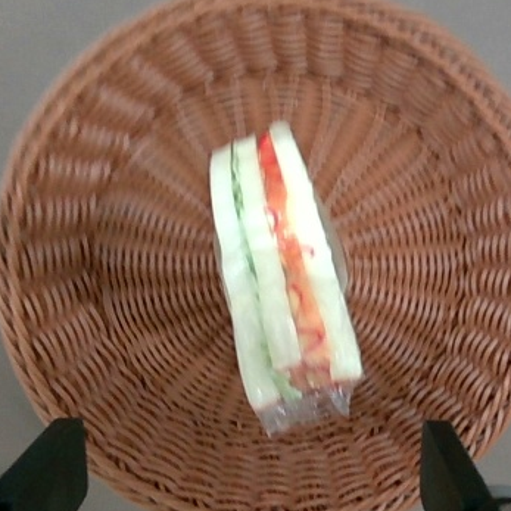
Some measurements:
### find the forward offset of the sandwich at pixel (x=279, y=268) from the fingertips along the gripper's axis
About 2.9 in

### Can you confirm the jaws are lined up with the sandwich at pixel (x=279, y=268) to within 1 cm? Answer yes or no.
No

